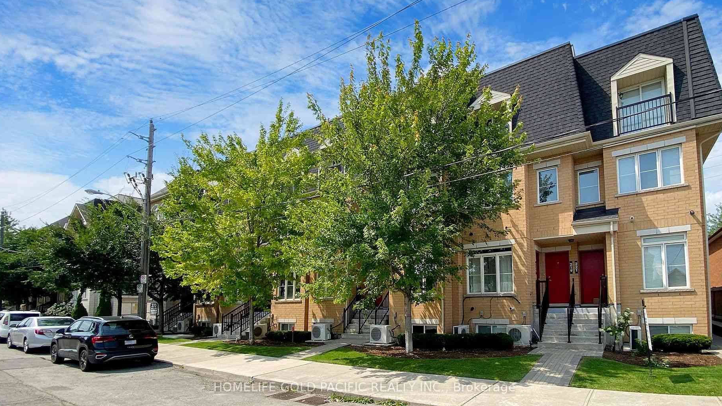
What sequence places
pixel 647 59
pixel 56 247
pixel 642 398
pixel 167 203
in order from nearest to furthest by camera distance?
pixel 642 398, pixel 647 59, pixel 167 203, pixel 56 247

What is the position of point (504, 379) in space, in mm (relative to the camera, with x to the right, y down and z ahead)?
(3260, 3992, 10927)

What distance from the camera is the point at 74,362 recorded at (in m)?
16.4

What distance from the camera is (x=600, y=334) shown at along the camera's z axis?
48.5 feet

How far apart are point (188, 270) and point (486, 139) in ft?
38.1

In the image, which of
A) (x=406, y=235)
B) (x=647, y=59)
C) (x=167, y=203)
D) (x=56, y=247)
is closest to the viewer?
(x=406, y=235)

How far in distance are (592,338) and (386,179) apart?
27.3ft

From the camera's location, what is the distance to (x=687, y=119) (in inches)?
593

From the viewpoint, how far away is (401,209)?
12195 mm

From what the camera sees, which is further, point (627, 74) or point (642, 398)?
point (627, 74)

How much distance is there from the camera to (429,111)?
14.0 m

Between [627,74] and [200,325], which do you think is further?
[200,325]

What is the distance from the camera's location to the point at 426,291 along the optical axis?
13771 mm

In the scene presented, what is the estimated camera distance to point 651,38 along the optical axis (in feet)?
55.2

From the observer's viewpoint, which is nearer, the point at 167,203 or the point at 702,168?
the point at 702,168

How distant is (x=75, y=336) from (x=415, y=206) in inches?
438

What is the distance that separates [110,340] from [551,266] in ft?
51.0

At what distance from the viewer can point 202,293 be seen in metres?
26.5

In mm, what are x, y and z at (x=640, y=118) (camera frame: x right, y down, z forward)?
(9499, -2875, 16353)

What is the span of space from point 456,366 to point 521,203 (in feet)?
23.4

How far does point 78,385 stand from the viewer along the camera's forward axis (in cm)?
1191

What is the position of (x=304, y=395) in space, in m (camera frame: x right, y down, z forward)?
(-1.26, 4.28, 10.79)

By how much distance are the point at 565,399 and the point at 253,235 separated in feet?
40.3
